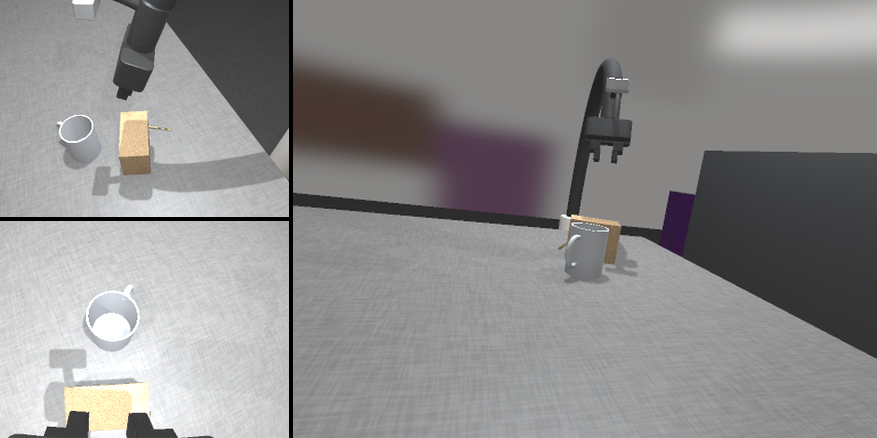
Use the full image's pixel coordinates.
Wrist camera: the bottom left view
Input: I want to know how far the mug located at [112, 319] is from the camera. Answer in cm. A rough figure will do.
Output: 40 centimeters
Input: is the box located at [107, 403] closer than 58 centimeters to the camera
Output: yep
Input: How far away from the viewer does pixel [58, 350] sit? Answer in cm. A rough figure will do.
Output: 37 centimeters
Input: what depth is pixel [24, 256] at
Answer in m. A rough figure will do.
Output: 0.41 meters
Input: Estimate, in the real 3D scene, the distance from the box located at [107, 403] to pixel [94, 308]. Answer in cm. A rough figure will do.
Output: 16 centimeters
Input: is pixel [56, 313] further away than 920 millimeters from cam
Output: nope
